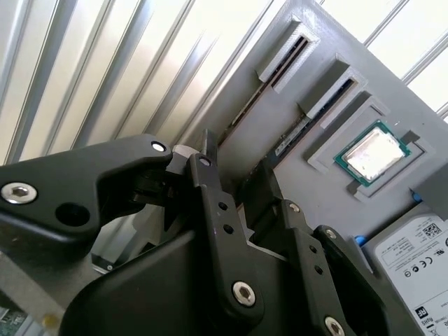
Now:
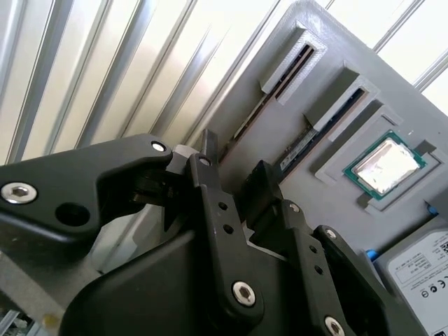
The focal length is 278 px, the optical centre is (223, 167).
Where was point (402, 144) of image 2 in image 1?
[388, 133]
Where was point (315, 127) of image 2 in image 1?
[308, 115]
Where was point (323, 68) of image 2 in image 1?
[316, 59]
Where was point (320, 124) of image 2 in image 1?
[313, 111]
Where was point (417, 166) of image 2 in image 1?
[402, 154]
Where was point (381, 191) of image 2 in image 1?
[369, 178]
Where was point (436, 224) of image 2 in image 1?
[420, 210]
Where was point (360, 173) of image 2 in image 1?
[349, 160]
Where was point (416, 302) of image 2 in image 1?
[399, 281]
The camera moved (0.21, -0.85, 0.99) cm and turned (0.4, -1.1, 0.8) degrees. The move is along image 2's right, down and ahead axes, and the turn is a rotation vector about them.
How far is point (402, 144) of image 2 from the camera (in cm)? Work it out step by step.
In image 1: (388, 133)
Lens distortion: small
Corrected for the turn = (388, 133) rotated by (-0.4, 1.1, -0.8) degrees = (395, 132)
Disparity in y = 132 - 144 = -12 px
Pixels from centre = 132 - 167 = -35 px
Depth = (focal length * move down - pixels from centre * move ahead) / disparity = (278 * (-0.85) - (-35) * 0.99) / (-12) = (-236.3 - (-34.65)) / (-12) = -201.65 / (-12) = 16.8 cm
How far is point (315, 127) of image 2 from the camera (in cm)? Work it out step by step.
In image 1: (308, 115)
Lens distortion: small
Corrected for the turn = (308, 115) rotated by (-0.4, 1.1, -0.8) degrees = (313, 115)
Disparity in y = 115 - 127 = -12 px
Pixels from centre = 115 - 167 = -52 px
Depth = (focal length * move down - pixels from centre * move ahead) / disparity = (278 * (-0.85) - (-52) * 0.99) / (-12) = (-236.3 - (-51.48)) / (-12) = -184.82 / (-12) = 15.4 cm
